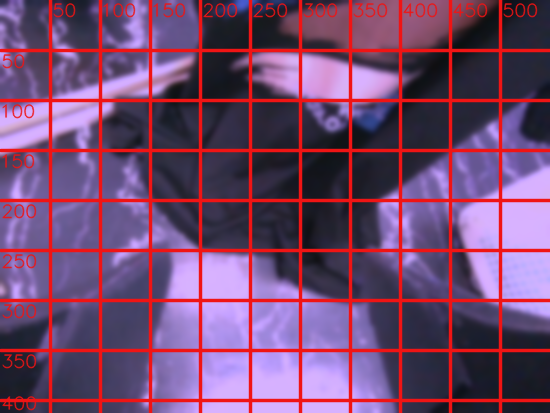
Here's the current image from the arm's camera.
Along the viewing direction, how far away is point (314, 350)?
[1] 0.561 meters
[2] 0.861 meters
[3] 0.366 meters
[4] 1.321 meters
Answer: 3
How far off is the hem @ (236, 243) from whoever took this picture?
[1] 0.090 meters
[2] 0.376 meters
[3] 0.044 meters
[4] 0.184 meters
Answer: 2
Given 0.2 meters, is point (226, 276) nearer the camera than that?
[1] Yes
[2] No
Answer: 2
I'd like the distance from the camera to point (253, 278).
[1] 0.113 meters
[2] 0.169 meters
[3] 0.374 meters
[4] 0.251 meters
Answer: 3
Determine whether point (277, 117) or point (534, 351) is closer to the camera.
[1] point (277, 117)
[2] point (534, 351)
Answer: 2
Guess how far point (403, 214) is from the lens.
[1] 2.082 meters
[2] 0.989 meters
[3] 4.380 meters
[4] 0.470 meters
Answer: 4
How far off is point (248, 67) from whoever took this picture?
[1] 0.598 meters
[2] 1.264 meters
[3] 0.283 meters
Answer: 3
